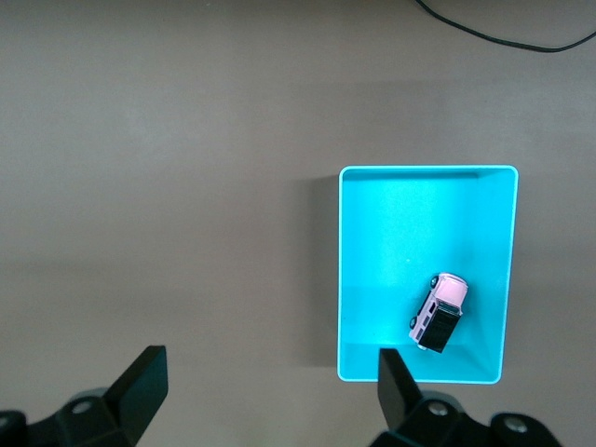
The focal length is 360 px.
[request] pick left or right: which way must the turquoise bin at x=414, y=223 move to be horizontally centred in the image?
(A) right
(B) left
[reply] B
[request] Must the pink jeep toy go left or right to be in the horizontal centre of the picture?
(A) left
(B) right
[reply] A
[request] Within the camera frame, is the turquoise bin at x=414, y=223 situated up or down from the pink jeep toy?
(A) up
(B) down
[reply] A
